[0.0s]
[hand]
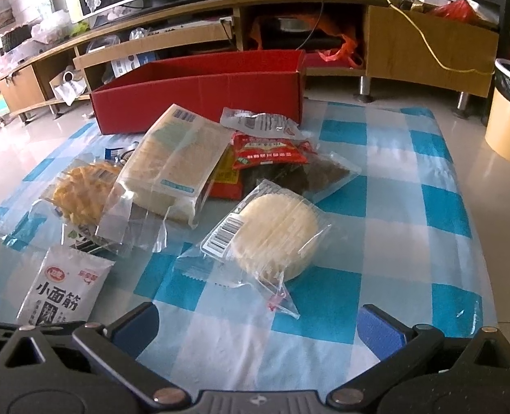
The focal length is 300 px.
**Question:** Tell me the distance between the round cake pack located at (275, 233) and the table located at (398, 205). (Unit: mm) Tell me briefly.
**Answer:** 132 millimetres or so.

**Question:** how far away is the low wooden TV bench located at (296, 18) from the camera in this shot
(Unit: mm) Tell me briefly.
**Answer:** Estimated at 849 millimetres.

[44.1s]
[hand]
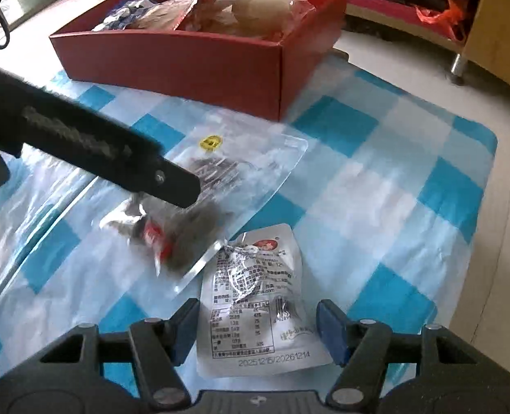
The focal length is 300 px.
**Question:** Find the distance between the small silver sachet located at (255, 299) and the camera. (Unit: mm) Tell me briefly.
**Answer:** 134 millimetres.

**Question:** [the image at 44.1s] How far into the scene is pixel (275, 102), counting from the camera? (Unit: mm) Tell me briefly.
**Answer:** About 213 millimetres.

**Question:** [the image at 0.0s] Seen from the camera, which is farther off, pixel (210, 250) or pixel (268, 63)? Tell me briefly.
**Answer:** Looks like pixel (268, 63).

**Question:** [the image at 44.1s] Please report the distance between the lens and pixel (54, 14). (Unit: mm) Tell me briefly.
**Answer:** Somewhere near 1463 millimetres.

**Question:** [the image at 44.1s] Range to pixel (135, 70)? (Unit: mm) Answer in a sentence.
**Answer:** I'd estimate 245 millimetres.

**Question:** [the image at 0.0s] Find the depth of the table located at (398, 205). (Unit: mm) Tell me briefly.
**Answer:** Maybe 250 millimetres.

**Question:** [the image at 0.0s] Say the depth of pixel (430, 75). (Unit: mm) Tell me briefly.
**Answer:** Depth: 761 millimetres.

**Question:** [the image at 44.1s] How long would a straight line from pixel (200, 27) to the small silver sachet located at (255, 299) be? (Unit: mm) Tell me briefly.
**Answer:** About 225 millimetres apart.

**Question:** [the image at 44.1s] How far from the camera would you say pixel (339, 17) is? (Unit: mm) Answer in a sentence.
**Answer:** It's about 271 millimetres away.

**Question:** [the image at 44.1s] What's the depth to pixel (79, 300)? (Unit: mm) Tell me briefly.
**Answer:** 169 millimetres.

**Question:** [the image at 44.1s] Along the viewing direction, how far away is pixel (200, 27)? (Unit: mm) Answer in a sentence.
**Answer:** I'd estimate 227 millimetres.

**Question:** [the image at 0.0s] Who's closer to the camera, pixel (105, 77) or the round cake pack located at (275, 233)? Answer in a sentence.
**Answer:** The round cake pack located at (275, 233) is closer.

